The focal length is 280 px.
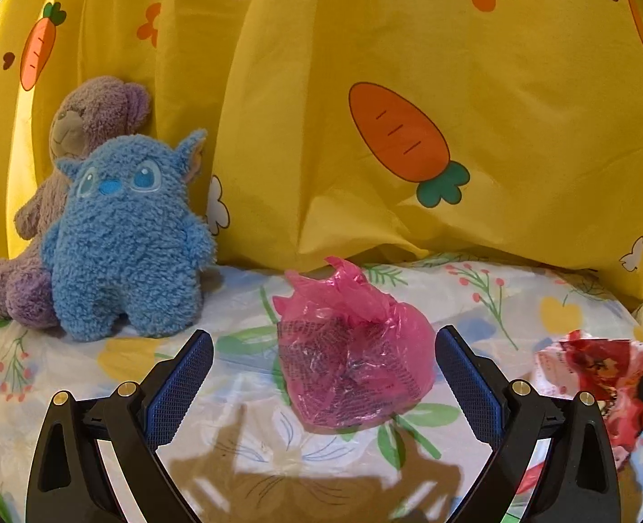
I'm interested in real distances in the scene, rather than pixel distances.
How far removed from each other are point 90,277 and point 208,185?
157 millimetres

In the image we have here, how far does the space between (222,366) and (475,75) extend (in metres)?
0.359

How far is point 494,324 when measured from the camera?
23.8 centimetres

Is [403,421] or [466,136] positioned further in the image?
[466,136]

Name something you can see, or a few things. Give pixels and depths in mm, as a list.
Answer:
- pink bag (350, 365): 142 mm

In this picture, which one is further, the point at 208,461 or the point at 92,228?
the point at 92,228

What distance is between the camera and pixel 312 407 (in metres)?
0.145

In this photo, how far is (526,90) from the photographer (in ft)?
0.570

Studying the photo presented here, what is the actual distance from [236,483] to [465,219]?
331 mm

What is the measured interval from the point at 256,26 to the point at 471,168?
0.843 feet

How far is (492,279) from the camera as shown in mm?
272

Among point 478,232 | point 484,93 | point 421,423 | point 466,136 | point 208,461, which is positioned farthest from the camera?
point 478,232

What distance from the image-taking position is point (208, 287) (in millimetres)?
272

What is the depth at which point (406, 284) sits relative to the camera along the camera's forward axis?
0.904 feet

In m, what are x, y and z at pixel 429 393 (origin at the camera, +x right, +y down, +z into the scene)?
(0.082, 0.101, 0.181)

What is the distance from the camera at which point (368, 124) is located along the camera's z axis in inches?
10.12

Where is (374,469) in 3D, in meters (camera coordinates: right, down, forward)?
(0.033, 0.130, 0.134)

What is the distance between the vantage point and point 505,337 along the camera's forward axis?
224 millimetres
